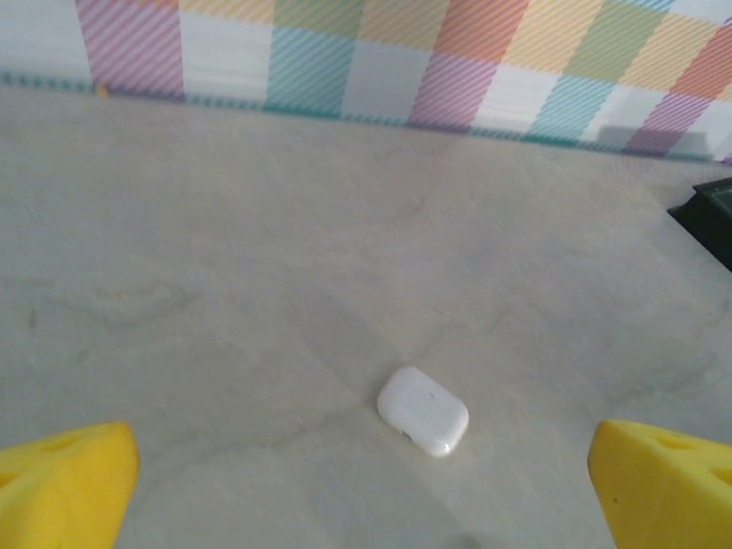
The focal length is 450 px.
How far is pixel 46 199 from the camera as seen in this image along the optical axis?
0.349 metres

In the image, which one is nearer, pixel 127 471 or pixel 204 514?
pixel 127 471

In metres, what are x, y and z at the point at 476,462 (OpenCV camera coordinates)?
(0.079, 0.127, 0.303)

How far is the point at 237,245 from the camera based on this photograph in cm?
36.7

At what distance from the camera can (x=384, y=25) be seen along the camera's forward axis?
467 mm

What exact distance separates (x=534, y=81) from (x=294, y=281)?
1.352ft

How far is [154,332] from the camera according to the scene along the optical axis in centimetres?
30.5

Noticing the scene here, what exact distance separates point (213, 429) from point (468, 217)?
0.314 metres

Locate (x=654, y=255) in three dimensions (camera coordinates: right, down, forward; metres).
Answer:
(0.332, -0.023, 0.500)

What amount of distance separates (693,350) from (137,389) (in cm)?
47.7

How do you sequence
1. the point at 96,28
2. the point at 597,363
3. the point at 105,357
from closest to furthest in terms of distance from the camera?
the point at 105,357 < the point at 597,363 < the point at 96,28

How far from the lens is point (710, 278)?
500 millimetres

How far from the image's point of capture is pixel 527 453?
31.7 centimetres

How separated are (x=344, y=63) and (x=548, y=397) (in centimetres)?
39.4

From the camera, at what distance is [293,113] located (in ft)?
1.726

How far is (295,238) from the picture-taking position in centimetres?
38.6

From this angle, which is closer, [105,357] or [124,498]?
[124,498]

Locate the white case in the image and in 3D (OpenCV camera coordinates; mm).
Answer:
[423,410], at (42, 88, 295)
